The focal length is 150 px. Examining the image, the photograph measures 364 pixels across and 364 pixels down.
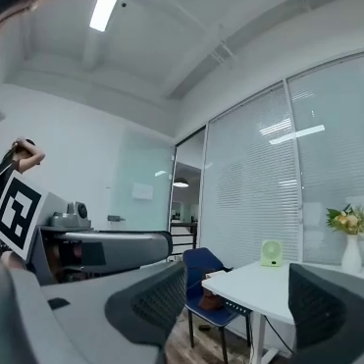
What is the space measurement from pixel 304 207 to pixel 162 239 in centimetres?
96.4

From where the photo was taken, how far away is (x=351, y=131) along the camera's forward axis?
1.606 feet

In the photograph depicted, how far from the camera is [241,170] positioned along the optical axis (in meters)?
1.25

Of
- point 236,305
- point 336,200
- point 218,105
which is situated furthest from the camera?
point 218,105

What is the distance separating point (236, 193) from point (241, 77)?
1.46 metres

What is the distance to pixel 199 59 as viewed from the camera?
6.393 feet

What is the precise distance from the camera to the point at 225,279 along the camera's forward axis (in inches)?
22.24

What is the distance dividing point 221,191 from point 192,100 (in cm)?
189.0

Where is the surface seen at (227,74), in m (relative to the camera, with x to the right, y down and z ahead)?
(0.545, -1.565, 1.815)

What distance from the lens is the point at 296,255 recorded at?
66.8cm

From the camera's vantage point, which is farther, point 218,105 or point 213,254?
point 218,105

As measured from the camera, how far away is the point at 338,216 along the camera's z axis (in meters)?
0.41

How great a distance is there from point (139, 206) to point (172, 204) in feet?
1.74

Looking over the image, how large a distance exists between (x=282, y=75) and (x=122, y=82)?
2.53 meters

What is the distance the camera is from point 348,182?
483 mm

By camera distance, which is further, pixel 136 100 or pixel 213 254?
pixel 136 100

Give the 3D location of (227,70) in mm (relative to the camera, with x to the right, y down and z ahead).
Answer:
(552, -1665, 1845)

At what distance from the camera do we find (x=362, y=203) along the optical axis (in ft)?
1.29

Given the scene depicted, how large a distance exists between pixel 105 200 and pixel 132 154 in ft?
2.53

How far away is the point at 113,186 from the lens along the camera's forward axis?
2109 millimetres

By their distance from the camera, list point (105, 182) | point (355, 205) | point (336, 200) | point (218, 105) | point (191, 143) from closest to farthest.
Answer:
point (355, 205), point (336, 200), point (218, 105), point (105, 182), point (191, 143)

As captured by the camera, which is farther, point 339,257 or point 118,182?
point 118,182

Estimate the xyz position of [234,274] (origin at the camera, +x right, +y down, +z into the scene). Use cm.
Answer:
(22.8, 45.6, 61.4)
